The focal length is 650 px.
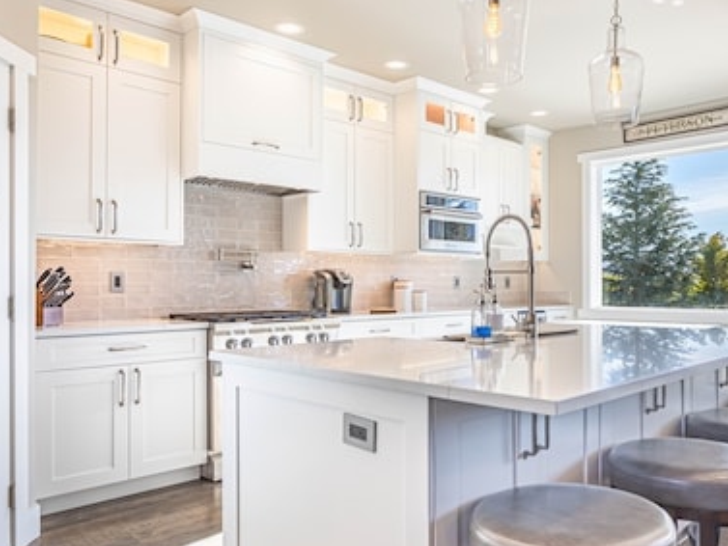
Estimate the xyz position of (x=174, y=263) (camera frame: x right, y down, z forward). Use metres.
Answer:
(-1.17, -0.05, 4.10)

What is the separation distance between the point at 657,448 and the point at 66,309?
10.1 feet

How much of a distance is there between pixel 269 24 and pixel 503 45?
2.04m

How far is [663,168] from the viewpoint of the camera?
586 centimetres

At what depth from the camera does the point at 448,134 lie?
529 centimetres

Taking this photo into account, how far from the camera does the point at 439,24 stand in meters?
3.91

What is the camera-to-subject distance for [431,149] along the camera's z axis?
5.15 meters

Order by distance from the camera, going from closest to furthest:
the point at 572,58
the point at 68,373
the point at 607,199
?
1. the point at 68,373
2. the point at 572,58
3. the point at 607,199

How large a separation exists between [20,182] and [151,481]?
5.55 ft

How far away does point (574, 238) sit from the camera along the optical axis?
251 inches

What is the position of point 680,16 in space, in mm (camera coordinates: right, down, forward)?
(1819, -1469, 3730)

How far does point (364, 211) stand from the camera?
16.0ft

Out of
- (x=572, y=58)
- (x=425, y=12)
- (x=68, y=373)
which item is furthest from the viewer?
(x=572, y=58)

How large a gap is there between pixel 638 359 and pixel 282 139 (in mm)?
2885

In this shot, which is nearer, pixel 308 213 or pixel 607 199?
pixel 308 213

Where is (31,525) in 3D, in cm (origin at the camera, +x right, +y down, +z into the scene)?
(-142, 109, 280)

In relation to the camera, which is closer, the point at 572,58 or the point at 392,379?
the point at 392,379

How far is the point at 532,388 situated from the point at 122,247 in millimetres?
3116

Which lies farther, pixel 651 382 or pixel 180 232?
pixel 180 232

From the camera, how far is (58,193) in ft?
11.0

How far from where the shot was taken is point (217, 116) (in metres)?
3.84

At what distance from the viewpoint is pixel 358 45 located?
4.26 metres

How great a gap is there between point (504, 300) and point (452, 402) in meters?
5.26
